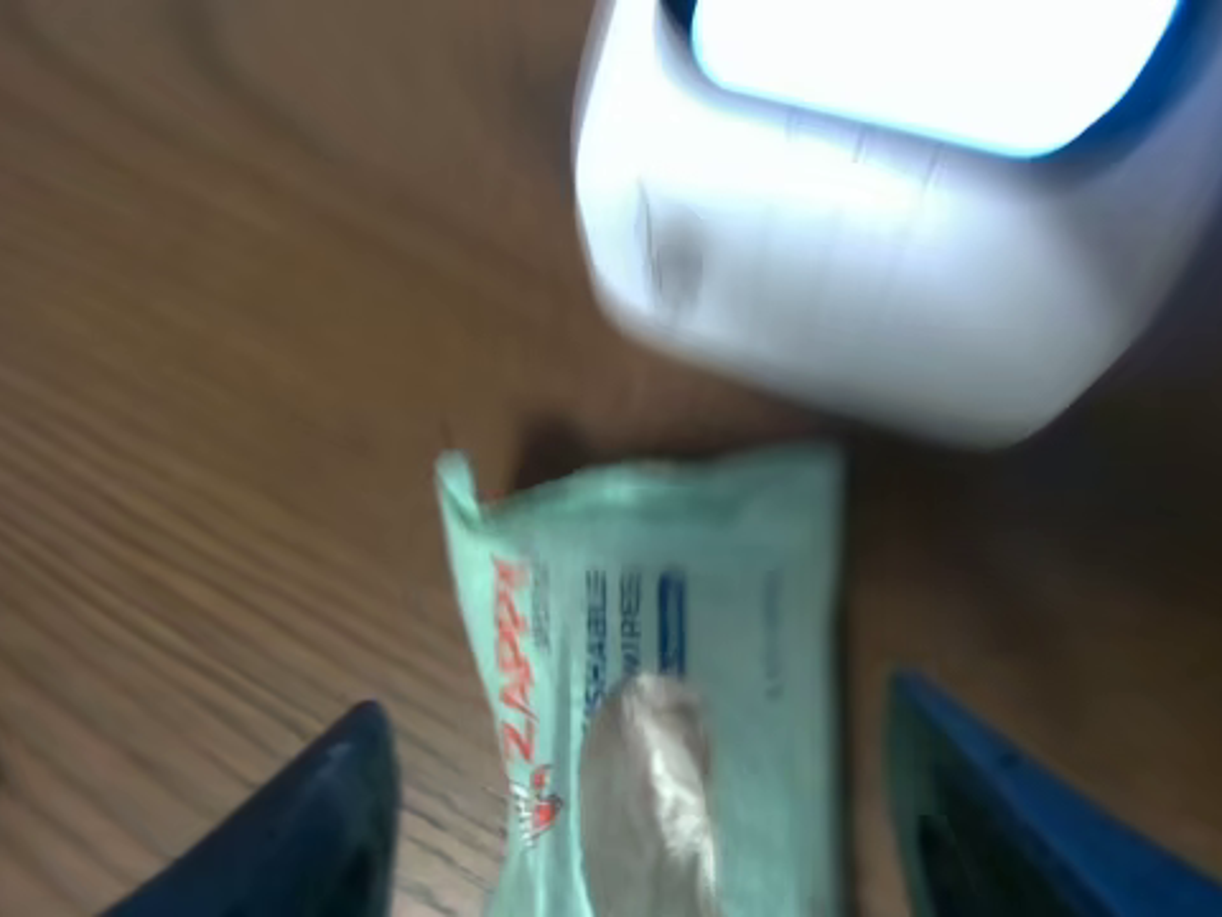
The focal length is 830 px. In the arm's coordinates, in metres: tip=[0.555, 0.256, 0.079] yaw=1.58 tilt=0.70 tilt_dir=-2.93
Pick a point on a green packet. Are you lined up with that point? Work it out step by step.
Green packet: at (647, 569)
Going straight down, the gripper lands at: (669, 724)
Error right in the image ~ -0.004 m
Error up in the image ~ 0.029 m
Image right, in the arm's axes = (cos(yaw), sin(yaw)) = (cos(1.58), sin(1.58)) = (-0.009, 1.000)
Image up, in the arm's axes = (-sin(yaw), cos(yaw)) = (-1.000, -0.009)
Move = error right * image right + error up * image up = -0.004 * (-0.009, 1.000) + 0.029 * (-1.000, -0.009) = (-0.029, -0.004) m
Target = tip + move = (0.555, 0.256) + (-0.029, -0.004) = (0.526, 0.252) m
Distance to move = sqrt((-0.029)**2 + (-0.004)**2) = 0.029 m
Lined up (within 0.02 m)? 0.029 >= 0.02, so no
